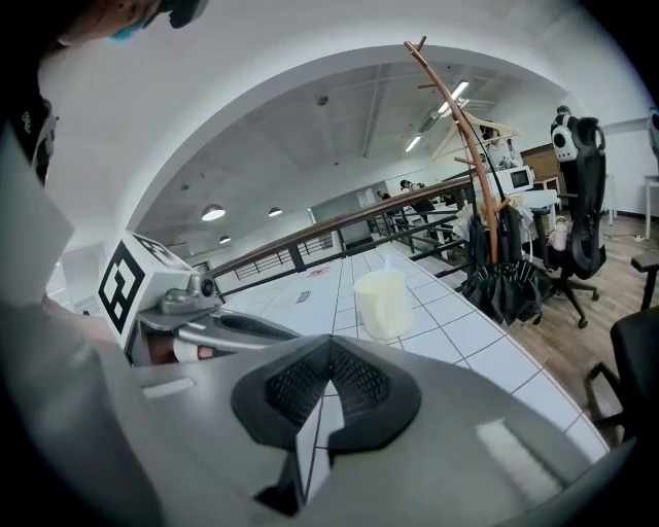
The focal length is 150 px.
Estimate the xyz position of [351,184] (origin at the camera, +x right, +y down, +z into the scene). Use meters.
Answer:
(0.718, -2.686, 5.169)

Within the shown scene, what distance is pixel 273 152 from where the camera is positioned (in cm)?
356.6

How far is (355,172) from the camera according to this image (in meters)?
5.033

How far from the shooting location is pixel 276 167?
427.7 cm

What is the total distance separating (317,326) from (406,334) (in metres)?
0.185

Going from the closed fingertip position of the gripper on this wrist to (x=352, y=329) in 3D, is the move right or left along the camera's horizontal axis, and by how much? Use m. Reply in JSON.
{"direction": "right", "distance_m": 0.047}

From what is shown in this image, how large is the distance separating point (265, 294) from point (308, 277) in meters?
0.233

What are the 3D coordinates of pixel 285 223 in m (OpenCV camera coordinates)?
(-1.734, -1.398, 5.712)

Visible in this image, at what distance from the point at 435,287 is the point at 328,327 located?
0.241 metres

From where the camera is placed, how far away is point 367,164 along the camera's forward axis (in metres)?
4.957

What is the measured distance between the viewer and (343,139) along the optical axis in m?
3.969

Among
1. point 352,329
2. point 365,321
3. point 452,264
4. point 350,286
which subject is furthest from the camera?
point 452,264

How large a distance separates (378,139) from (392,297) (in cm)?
590.8

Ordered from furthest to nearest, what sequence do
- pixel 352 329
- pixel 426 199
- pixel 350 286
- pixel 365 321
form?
pixel 426 199, pixel 350 286, pixel 352 329, pixel 365 321

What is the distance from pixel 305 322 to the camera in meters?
0.360

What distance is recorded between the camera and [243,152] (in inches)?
121.30

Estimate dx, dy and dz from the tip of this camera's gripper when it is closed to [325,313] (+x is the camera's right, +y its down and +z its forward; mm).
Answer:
(-6, 77, 264)

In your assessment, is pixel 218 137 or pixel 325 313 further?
pixel 218 137

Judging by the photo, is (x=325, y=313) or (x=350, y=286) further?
(x=350, y=286)

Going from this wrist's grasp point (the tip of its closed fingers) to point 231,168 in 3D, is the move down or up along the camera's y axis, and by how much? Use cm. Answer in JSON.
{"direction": "up", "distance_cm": 253.2}

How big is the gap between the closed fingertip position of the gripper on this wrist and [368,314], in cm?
13.8

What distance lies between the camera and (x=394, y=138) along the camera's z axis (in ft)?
14.221

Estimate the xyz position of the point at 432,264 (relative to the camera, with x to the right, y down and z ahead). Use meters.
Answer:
(1.418, 0.049, 1.951)

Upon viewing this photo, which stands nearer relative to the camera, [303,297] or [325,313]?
[325,313]

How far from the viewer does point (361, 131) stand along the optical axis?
375.2 cm

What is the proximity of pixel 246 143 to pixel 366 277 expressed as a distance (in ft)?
13.973

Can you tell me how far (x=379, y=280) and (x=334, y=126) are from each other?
4.621 metres
